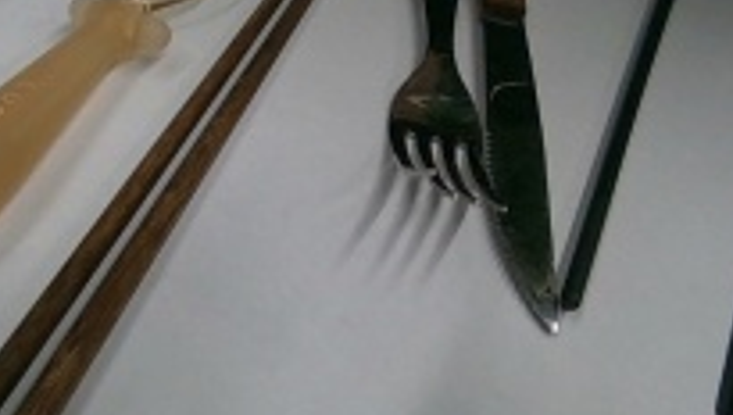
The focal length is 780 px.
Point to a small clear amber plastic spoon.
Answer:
(51, 98)

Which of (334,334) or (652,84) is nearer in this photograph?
(334,334)

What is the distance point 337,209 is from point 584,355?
6.1 cm

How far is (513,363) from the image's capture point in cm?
16.2

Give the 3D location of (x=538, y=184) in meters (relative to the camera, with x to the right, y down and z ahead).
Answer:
(0.040, -0.005, 0.193)

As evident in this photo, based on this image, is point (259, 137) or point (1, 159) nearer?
point (1, 159)

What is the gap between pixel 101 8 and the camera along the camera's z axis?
187 mm

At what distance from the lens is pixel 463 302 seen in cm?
16.9

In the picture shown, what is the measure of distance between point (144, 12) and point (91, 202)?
0.191 feet

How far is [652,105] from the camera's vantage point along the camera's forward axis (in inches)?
9.20

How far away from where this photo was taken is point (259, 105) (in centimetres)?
19.4

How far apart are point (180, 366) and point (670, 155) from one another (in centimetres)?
14.6

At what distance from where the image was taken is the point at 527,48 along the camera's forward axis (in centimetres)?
22.8

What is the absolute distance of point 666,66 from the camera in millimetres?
248

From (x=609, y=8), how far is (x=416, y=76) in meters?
0.088

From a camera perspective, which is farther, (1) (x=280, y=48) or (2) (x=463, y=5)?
(2) (x=463, y=5)

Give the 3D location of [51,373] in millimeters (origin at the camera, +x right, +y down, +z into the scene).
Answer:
(-56, 30, 132)

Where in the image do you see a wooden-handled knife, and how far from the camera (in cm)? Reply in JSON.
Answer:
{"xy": [509, 73], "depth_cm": 21.9}

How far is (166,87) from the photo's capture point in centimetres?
19.1
